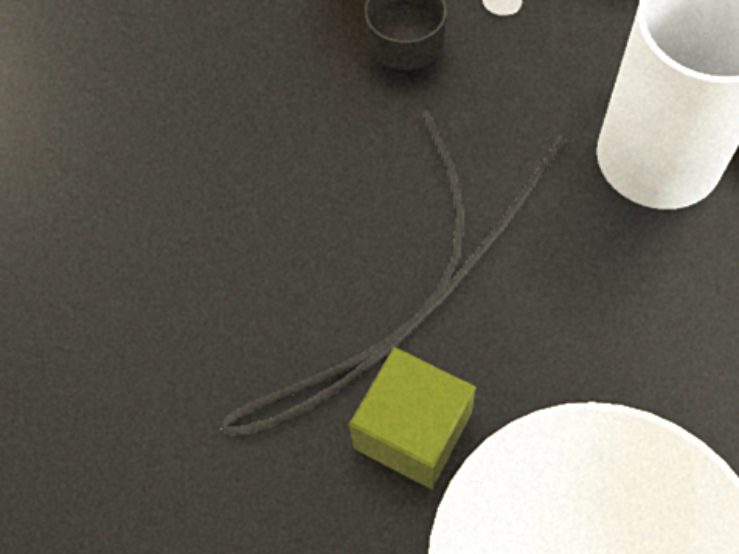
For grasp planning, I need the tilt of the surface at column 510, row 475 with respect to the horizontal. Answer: 55 degrees
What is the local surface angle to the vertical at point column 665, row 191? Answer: 0 degrees
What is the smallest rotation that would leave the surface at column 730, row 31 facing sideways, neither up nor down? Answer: 0 degrees
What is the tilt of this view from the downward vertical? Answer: 26 degrees
